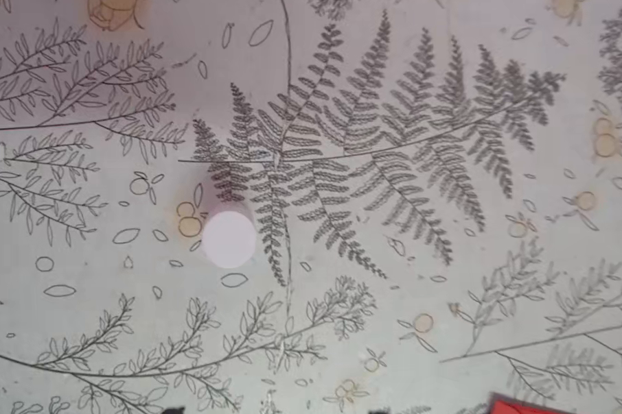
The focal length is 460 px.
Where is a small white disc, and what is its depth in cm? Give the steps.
Pixel: (230, 239)
Edge pixels: (228, 210), (228, 269)
Size in pixels = 269 - 210 = 59 px
True size ≈ 2.0 cm
Depth = focal length * true size / size in pixels = 460 * 2.0 / 59 = 15.6 cm
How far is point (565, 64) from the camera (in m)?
0.192
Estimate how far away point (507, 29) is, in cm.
18.8
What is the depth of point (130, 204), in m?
0.176
